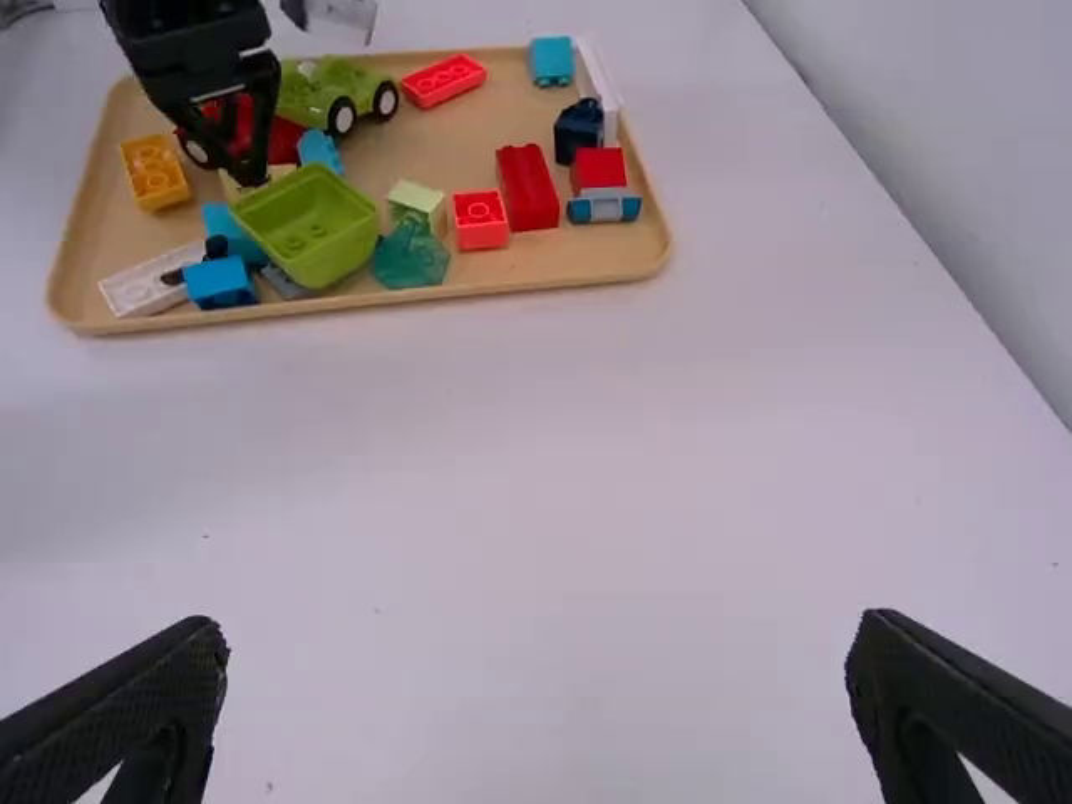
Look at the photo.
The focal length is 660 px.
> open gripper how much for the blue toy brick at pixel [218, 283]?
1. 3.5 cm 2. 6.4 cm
1. 3.5 cm
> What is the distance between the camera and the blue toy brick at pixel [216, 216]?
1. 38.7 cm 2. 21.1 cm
1. 38.7 cm
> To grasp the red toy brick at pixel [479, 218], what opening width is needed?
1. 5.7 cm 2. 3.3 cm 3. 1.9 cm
2. 3.3 cm
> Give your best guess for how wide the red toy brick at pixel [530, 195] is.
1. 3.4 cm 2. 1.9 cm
1. 3.4 cm
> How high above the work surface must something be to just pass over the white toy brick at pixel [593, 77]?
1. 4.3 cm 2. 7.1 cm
1. 4.3 cm
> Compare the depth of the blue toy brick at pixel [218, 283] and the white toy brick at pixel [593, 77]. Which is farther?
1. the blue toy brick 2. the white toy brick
2. the white toy brick
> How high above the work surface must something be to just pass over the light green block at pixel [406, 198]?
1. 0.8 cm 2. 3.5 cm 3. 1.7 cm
2. 3.5 cm
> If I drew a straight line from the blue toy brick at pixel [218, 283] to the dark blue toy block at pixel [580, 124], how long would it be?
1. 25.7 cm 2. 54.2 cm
1. 25.7 cm
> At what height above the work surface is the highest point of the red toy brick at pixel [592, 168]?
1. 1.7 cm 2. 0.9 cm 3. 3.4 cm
3. 3.4 cm
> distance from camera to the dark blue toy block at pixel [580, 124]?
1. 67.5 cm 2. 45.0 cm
2. 45.0 cm
